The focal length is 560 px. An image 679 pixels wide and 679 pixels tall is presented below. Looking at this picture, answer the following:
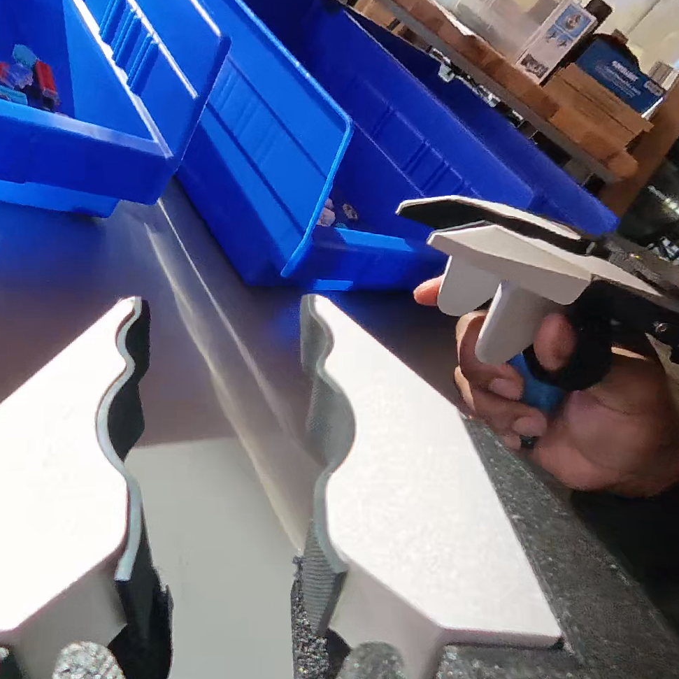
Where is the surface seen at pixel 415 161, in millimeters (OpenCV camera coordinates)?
(49, -136, 458)

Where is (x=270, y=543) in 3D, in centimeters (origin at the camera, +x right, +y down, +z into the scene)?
(-2.8, 7.5, 20.3)

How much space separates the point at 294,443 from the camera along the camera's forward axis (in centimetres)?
24.8

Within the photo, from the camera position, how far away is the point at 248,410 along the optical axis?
24.3 centimetres

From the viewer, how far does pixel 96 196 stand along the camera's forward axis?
249mm

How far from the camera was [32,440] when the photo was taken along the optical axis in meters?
0.081

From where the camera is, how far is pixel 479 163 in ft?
1.430

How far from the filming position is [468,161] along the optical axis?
1.442 feet

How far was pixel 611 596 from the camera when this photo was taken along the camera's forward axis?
0.240ft

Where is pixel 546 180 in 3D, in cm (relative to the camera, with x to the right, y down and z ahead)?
(18.7, -15.3, 60.7)

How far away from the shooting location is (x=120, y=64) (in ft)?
0.886

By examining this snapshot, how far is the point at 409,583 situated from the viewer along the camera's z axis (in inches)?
2.75
